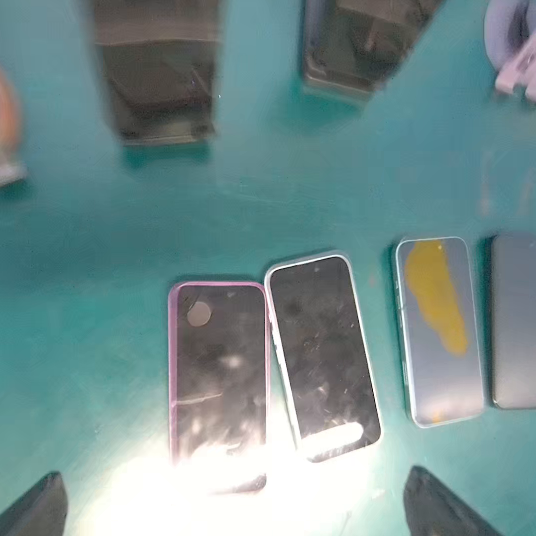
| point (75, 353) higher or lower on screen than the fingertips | Higher |
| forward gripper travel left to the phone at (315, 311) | 15.8 cm |
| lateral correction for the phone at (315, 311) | Right |
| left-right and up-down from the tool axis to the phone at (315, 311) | 6.3 cm to the right, 5.0 cm down |
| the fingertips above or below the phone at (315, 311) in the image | Below |
